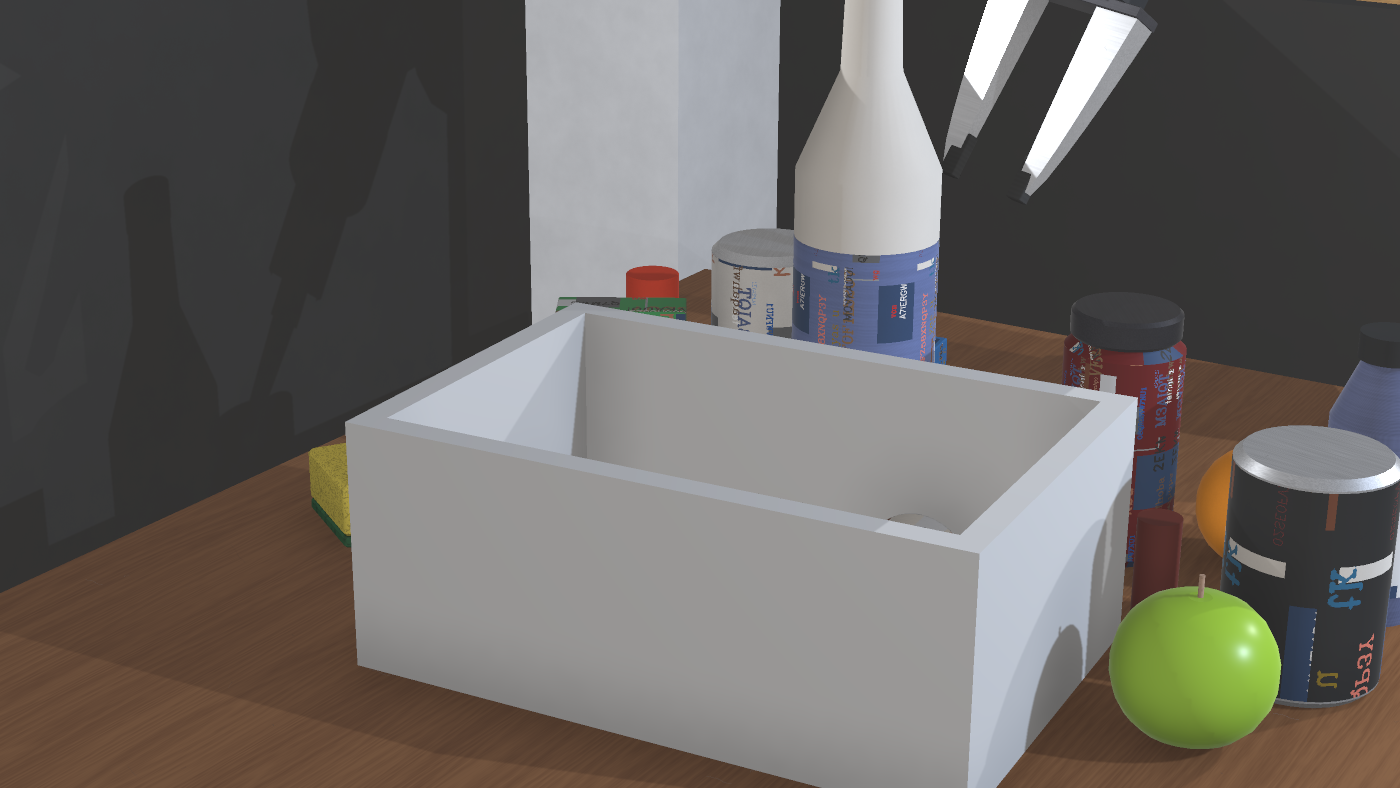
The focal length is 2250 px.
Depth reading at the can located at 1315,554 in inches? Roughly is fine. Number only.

38

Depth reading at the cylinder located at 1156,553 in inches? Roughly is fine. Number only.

42

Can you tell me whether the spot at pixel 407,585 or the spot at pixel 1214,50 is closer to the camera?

spot at pixel 407,585

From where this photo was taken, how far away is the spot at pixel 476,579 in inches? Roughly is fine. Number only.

39

